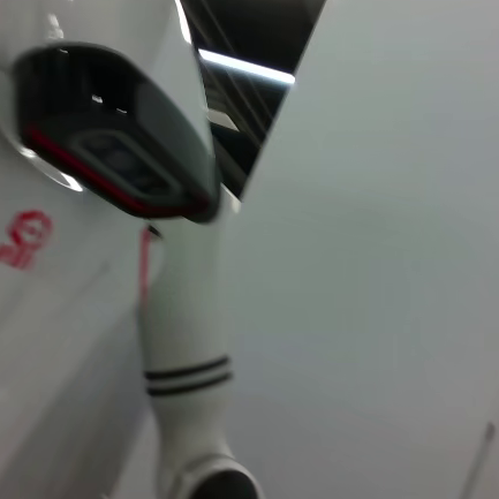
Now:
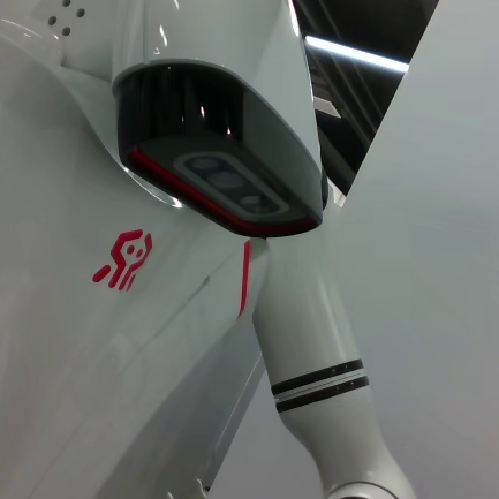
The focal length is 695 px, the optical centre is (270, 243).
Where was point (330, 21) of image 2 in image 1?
[223, 37]
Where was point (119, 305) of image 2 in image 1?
[19, 285]
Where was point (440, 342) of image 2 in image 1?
[333, 332]
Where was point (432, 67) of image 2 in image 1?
[321, 72]
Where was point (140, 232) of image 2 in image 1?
[38, 212]
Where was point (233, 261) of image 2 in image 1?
[130, 248]
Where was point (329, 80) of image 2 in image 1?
[224, 93]
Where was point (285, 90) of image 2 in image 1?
[172, 78]
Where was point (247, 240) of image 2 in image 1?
[142, 225]
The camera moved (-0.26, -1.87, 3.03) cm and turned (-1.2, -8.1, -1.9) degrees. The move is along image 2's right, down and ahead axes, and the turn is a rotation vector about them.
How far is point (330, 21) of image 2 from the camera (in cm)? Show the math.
In image 1: (223, 37)
Lens distortion: small
Corrected for the turn = (223, 37) rotated by (1.2, 8.1, 1.9) degrees = (329, 21)
Parallax in x = 329 - 330 = -1 px, too small to triangulate
Depth by eye ~ 491.0 cm
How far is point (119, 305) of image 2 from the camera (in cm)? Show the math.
In image 1: (19, 285)
Lens distortion: small
Corrected for the turn = (19, 285) rotated by (1.2, 8.1, 1.9) degrees = (125, 263)
Parallax in y = 263 - 305 = -42 px
Pixels from centre = 263 - 243 = 20 px
Depth = (focal length * move down - pixels from centre * move ahead) / parallax = (695 * (-1.87) - 20 * 3.03) / (-42) = (-1299.65 - 60.6) / (-42) = -1360.25 / (-42) = 32.4 cm
